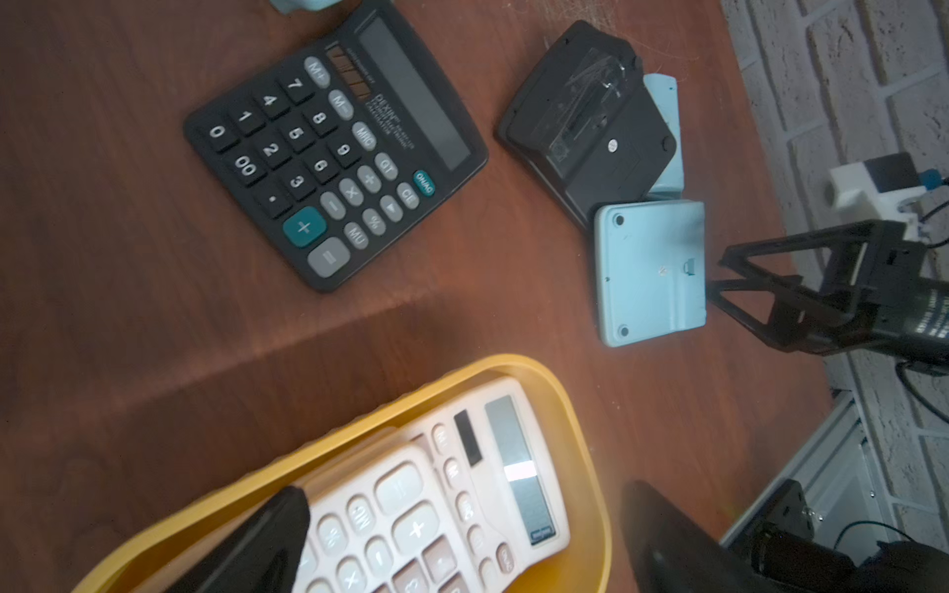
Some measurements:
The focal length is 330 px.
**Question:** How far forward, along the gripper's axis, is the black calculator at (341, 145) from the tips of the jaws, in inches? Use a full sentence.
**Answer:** Along the tool axis, the black calculator at (341, 145) sits beyond the tool tip by 6.3 inches.

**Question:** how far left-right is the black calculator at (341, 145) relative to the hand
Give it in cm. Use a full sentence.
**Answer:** To line the gripper up with the black calculator at (341, 145), it needs to move 7.7 centimeters left.

